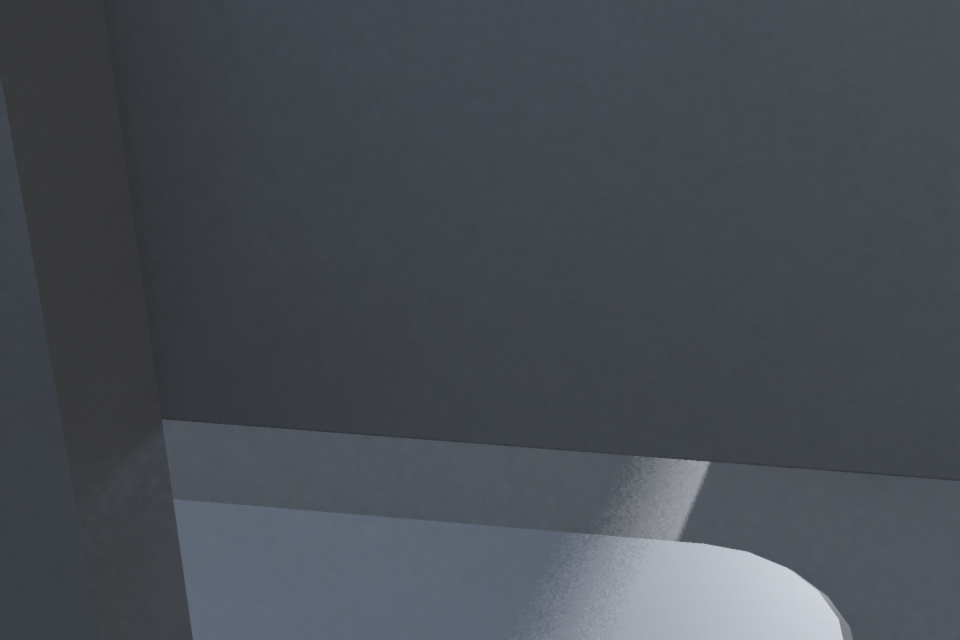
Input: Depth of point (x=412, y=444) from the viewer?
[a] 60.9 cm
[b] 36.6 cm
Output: b
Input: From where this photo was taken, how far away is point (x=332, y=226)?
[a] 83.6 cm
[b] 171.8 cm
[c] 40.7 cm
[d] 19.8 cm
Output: d
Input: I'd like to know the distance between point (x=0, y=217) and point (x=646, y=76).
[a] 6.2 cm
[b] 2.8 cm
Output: a
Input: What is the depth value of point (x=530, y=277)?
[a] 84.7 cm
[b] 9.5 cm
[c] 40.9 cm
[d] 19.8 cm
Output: d
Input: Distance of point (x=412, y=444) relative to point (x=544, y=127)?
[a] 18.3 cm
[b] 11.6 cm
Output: a
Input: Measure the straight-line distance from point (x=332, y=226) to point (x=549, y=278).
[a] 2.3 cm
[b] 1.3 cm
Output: a
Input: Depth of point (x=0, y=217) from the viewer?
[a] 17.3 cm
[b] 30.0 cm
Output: a
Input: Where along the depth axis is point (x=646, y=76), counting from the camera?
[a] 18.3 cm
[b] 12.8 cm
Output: a
